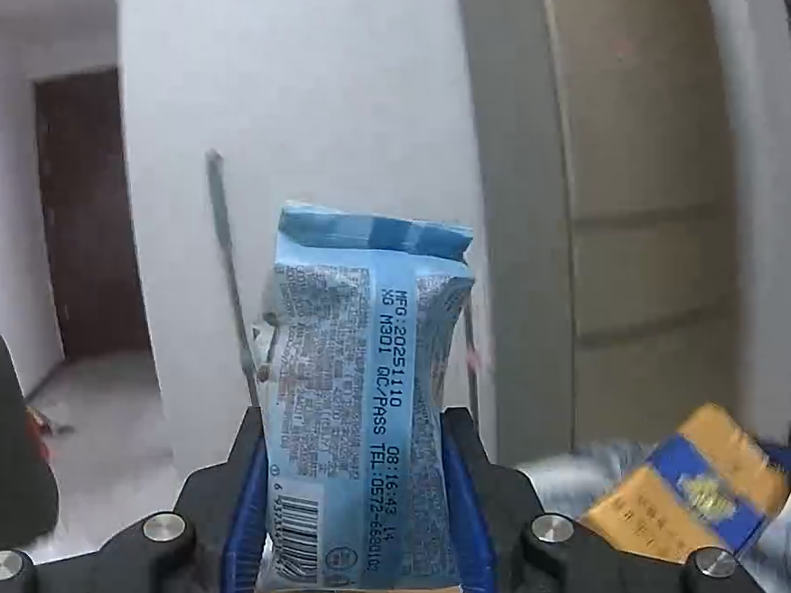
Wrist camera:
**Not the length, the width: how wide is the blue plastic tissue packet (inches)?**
1.4 inches

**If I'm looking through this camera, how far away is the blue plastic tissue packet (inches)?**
4.2 inches

